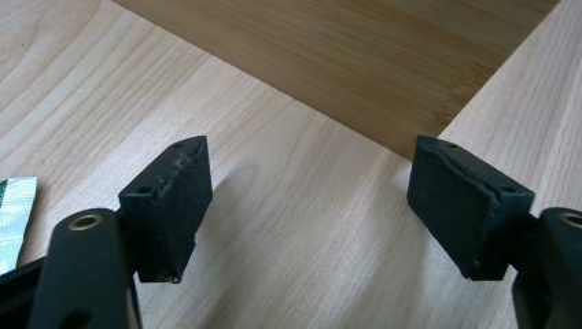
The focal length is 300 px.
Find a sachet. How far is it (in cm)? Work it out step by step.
Location: (15, 211)
Endpoints: (18, 178), (18, 259)
Size in pixels = 259 - 178 = 81 px
Physical size ≈ 2.7 cm
Distance = focal length × physical size / size in pixels = 300 × 2.7 / 81 = 10.0 cm
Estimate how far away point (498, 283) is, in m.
0.091
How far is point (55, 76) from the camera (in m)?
0.125
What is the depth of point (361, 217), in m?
0.100
